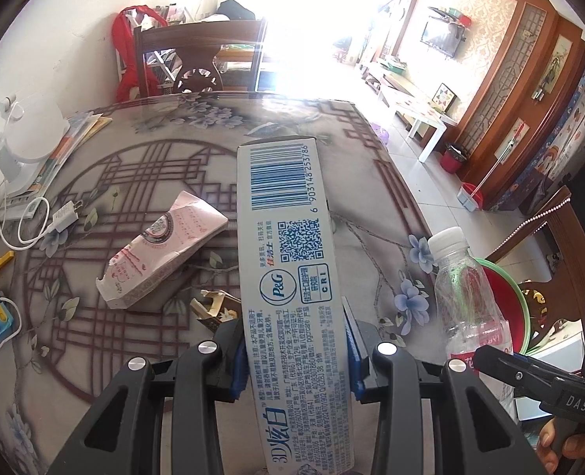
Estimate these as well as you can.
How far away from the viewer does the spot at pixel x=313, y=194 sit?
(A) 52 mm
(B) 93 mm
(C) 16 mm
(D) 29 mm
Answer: B
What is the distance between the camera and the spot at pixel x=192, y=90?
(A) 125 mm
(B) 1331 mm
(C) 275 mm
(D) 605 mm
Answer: D
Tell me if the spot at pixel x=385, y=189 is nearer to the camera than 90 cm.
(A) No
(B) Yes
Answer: B
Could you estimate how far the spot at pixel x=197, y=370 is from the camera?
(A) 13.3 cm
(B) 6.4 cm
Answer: B
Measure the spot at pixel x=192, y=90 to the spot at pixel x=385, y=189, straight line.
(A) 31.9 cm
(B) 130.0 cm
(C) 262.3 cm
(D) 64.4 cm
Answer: D
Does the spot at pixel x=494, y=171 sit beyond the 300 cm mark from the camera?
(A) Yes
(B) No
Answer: B
